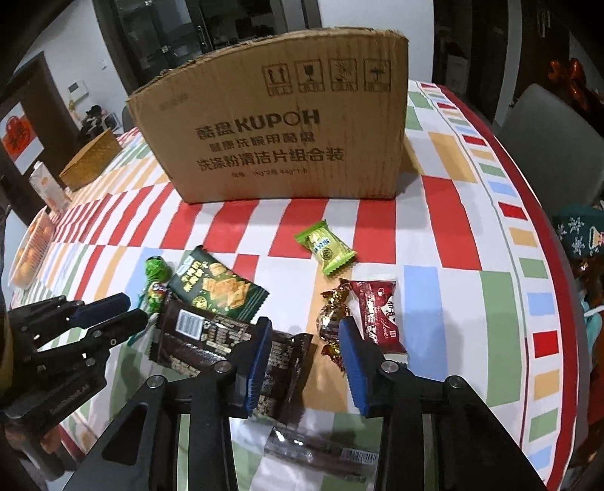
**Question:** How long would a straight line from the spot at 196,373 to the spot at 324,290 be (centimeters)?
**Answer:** about 11.1 centimeters

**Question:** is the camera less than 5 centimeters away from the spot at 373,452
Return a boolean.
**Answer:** false

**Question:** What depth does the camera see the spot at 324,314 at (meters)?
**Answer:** about 0.146 meters

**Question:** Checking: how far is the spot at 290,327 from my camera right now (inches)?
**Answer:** about 6.3 inches

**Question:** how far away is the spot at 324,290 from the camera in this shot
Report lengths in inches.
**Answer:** about 6.7 inches

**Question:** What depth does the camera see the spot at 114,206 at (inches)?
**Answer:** about 12.1 inches

